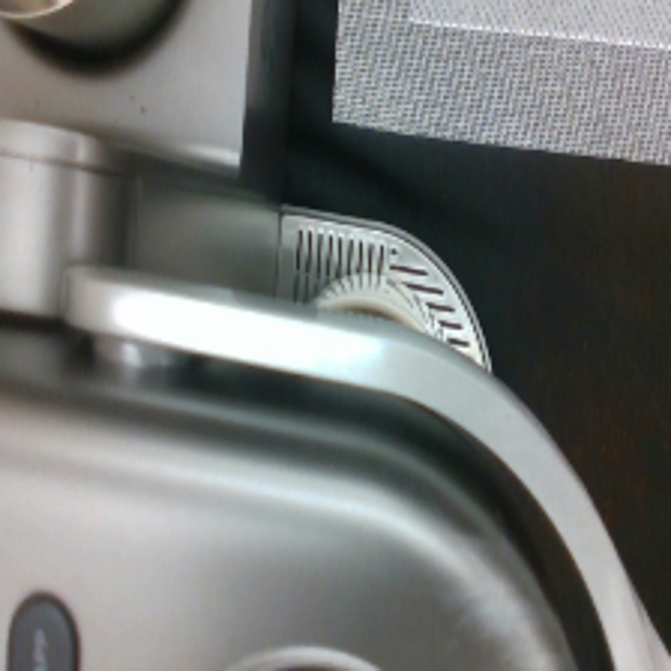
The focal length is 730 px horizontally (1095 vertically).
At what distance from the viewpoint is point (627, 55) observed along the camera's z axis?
414 millimetres

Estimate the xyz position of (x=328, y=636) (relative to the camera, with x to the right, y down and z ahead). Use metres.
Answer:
(-0.003, 0.034, 0.126)

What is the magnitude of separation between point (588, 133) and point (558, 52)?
0.035 metres

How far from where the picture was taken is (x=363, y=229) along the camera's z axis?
412 mm

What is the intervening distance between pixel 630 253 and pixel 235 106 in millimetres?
241

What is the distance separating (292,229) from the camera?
41.1 centimetres

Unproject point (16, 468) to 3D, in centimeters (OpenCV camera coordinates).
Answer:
(-5.7, 1.5, 12.8)

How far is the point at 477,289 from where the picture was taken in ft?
1.393

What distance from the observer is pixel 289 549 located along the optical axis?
126mm

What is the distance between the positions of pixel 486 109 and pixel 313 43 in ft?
0.335

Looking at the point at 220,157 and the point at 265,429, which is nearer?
the point at 265,429

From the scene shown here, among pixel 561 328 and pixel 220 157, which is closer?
pixel 220 157

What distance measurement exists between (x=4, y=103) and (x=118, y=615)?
22.0 cm

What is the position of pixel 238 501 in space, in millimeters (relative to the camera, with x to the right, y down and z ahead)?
(-19, 19, 126)

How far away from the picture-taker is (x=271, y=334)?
0.139m

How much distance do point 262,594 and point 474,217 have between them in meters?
0.317

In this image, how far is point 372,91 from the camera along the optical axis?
0.422m

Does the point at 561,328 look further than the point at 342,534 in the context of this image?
Yes

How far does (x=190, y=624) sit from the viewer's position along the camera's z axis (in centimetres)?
12.8

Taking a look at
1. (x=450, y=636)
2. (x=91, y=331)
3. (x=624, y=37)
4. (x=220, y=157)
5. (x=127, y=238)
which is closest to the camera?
(x=450, y=636)

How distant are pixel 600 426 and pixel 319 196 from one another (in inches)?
7.26

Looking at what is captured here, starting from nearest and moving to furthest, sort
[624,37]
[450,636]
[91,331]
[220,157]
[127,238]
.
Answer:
[450,636], [91,331], [127,238], [220,157], [624,37]

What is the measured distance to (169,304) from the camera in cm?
14.1
